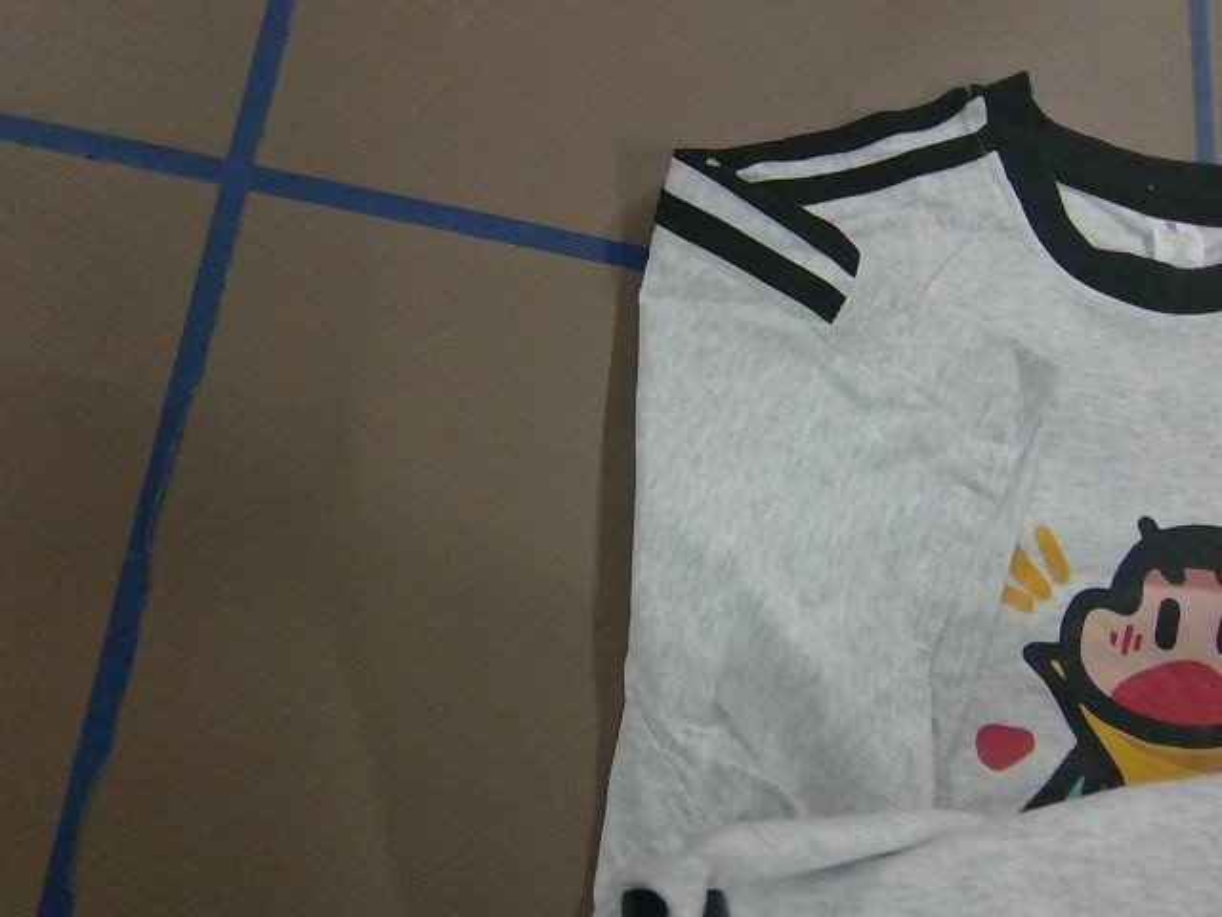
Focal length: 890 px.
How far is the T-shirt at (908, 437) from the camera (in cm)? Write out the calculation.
Real size ≈ 27.7 cm
Endpoints: (908, 109), (908, 858)
Size in pixels = 858 - 109 = 749 px
Distance from the camera = focal length × real size / size in pixels = 890 × 27.7 / 749 = 32.9 cm
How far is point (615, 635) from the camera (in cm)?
30.1
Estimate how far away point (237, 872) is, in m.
0.266
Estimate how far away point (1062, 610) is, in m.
0.331
